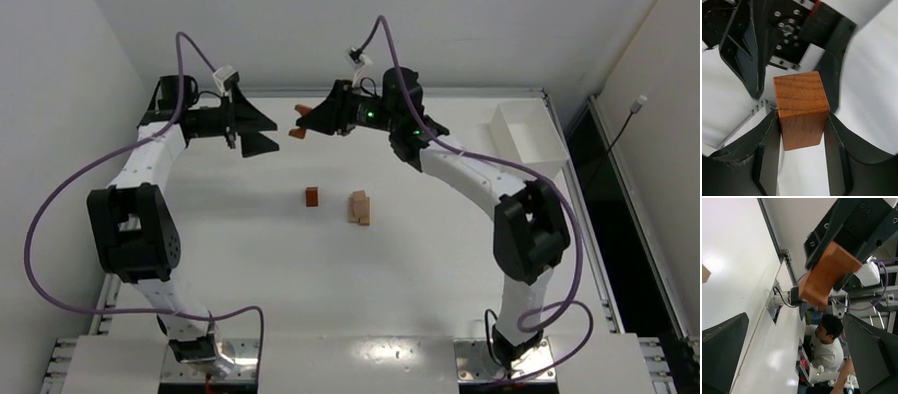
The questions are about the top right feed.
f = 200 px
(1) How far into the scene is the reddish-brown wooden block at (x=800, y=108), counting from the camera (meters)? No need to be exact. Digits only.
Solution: 0.11
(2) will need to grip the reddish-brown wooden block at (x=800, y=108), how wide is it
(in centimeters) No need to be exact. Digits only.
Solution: 3
